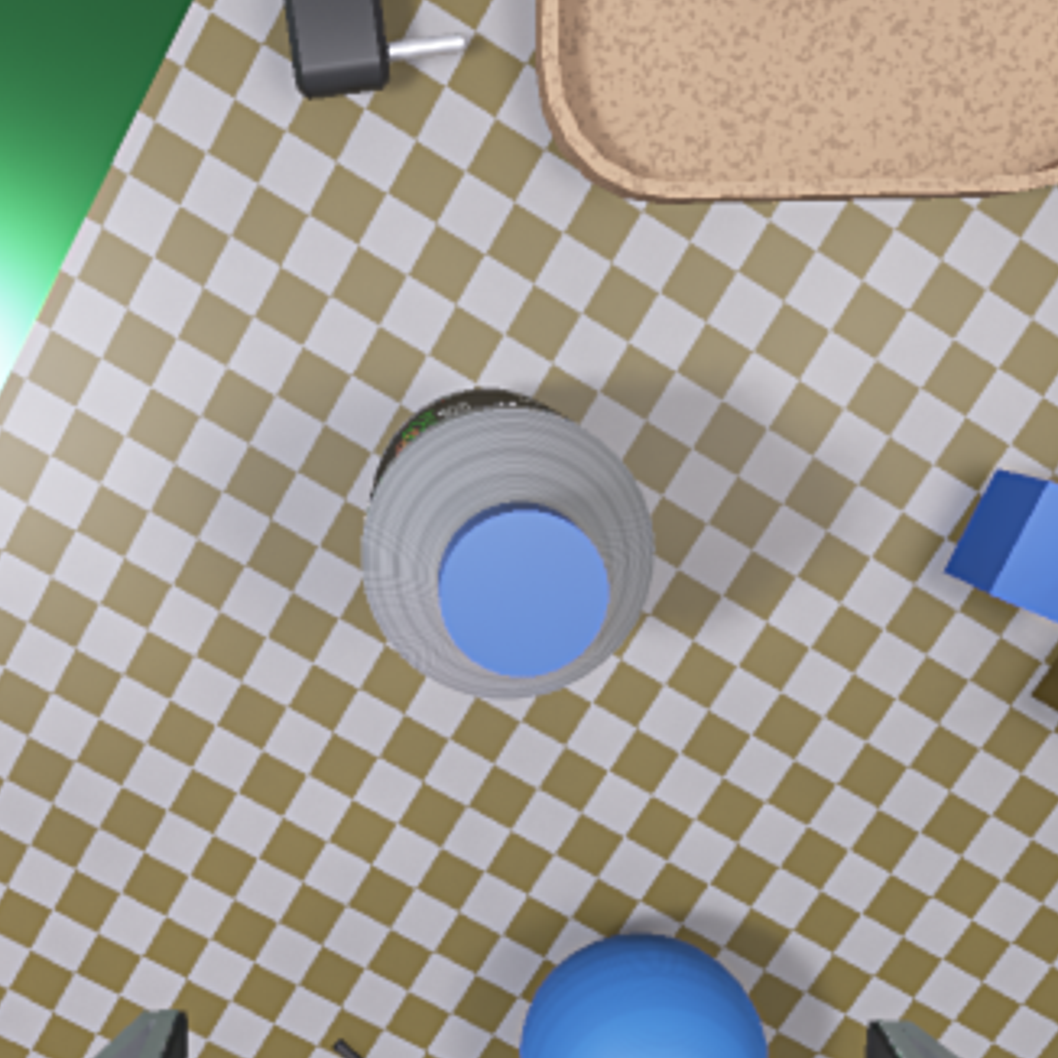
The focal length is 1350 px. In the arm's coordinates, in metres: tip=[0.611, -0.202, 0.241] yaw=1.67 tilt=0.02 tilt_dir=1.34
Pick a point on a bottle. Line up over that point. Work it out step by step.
Bottle: at (507, 553)
Going straight down, the gripper lands at: (465, 671)
Offset right in the image ≈ 0.005 m
Offset up in the image ≈ 0.029 m
Image right, in the arm's axes = (cos(yaw), sin(yaw)) = (cos(1.67), sin(1.67)) = (-0.099, 0.995)
Image up, in the arm's axes = (-sin(yaw), cos(yaw)) = (-0.995, -0.099)
Move = offset right · image right + offset up · image up = 0.005 · (-0.099, 0.995) + 0.029 · (-0.995, -0.099) = (-0.029, 0.002) m
Target = tip + move = (0.611, -0.202) + (-0.029, 0.002) = (0.582, -0.200) m
Length of the move = √((-0.029)² + 0.002²) = 0.029 m
Lined up before moving (within 0.02 m)? 0.029 ≥ 0.02, so no
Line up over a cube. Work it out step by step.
Cube: at (1049, 550)
Going straight down, the gripper lands at: (465, 671)
Offset right in the image ≈ 0.148 m
Offset up in the image ≈ 0.015 m
Image right, in the arm's axes = (cos(yaw), sin(yaw)) = (cos(1.67), sin(1.67)) = (-0.099, 0.995)
Image up, in the arm's axes = (-sin(yaw), cos(yaw)) = (-0.995, -0.099)
Move = offset right · image right + offset up · image up = 0.148 · (-0.099, 0.995) + 0.015 · (-0.995, -0.099) = (-0.030, 0.146) m
Target = tip + move = (0.611, -0.202) + (-0.030, 0.146) = (0.581, -0.056) m
Length of the move = √((-0.030)² + 0.146²) = 0.149 m
Lined up before moving (within 0.02 m)? 0.149 ≥ 0.02, so no
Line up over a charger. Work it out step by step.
Charger: at (348, 11)
Going straight down, the gripper lands at: (465, 671)
Offset right in the image ≈ -0.027 m
Offset up in the image ≈ 0.138 m
Image right, in the arm's axes = (cos(yaw), sin(yaw)) = (cos(1.67), sin(1.67)) = (-0.099, 0.995)
Image up, in the arm's axes = (-sin(yaw), cos(yaw)) = (-0.995, -0.099)
Move = offset right · image right + offset up · image up = -0.027 · (-0.099, 0.995) + 0.138 · (-0.995, -0.099) = (-0.135, -0.041) m
Target = tip + move = (0.611, -0.202) + (-0.135, -0.041) = (0.476, -0.243) m
Length of the move = √((-0.135)² + (-0.041)²) = 0.141 m
Lined up before moving (within 0.02 m)? 0.141 ≥ 0.02, so no
